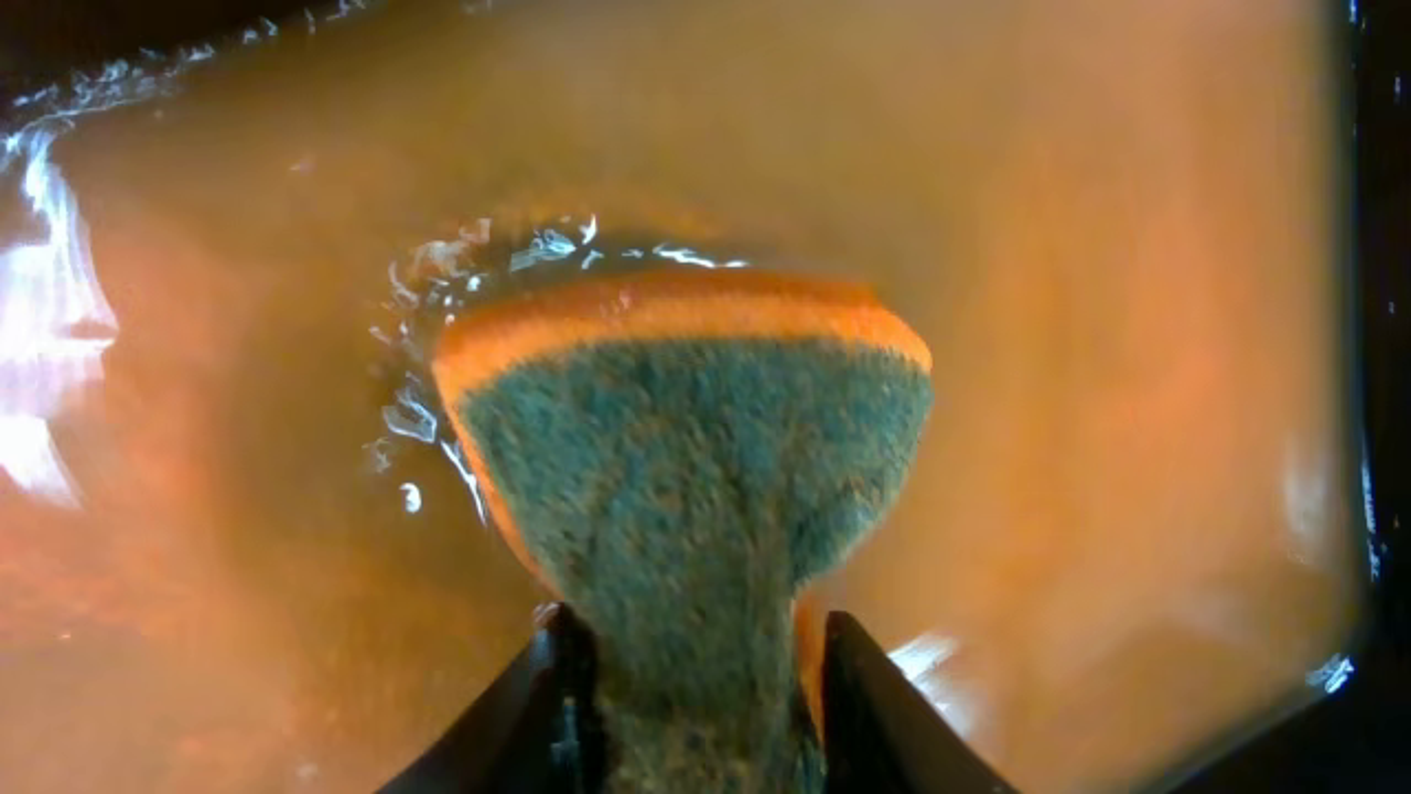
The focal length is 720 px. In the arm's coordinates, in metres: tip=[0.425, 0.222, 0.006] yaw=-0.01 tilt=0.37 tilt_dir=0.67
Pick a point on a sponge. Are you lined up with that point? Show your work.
Sponge: at (688, 406)
Spot straight below the gripper: (699, 652)
Offset right in the picture: about -0.003 m
Offset up in the picture: about 0.036 m
Picture right, in the arm's axes = (cos(yaw), sin(yaw)) = (cos(-0.01), sin(-0.01)) = (1.000, -0.010)
Picture up, in the arm's axes = (-sin(yaw), cos(yaw)) = (0.010, 1.000)
Move = offset right * picture right + offset up * picture up = -0.003 * (1.000, -0.010) + 0.036 * (0.010, 1.000) = (-0.003, 0.036) m
Goal = tip + move = (0.425, 0.222) + (-0.003, 0.036) = (0.422, 0.258) m
Distance to move = sqrt((-0.003)^2 + 0.036^2) = 0.036 m
Lined up (within 0.02 m)? 0.036 >= 0.02, so no
